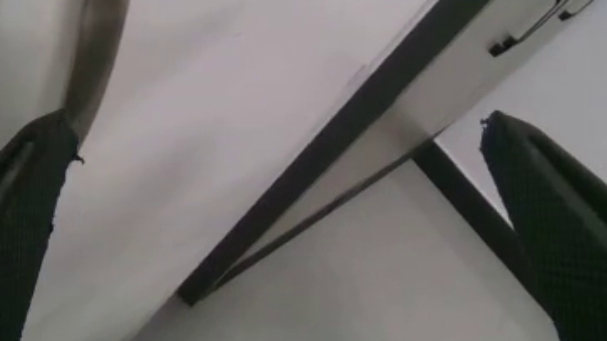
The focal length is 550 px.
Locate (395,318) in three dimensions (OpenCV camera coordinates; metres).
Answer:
(0.151, 0.249, 0.960)

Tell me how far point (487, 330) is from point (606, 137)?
1.291ft

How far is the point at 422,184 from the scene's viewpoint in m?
1.167

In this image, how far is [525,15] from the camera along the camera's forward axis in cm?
56.6

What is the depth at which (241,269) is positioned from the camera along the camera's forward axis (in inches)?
33.33

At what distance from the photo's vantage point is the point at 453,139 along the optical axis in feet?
3.662

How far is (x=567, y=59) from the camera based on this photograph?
929 mm

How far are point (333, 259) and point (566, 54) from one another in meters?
0.506

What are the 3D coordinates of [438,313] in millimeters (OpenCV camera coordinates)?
(235, 253, 1016)

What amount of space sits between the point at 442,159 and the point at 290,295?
0.459 metres

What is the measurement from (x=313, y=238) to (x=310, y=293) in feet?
0.338

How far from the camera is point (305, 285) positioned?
903 mm

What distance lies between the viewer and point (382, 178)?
111.5 cm

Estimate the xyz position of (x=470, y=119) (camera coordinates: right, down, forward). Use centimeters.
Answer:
(31.2, -9.9, 108.0)

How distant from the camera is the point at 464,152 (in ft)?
3.659

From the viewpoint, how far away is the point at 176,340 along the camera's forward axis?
75.4 cm

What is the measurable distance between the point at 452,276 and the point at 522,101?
1.141 ft

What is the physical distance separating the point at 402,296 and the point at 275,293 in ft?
0.818
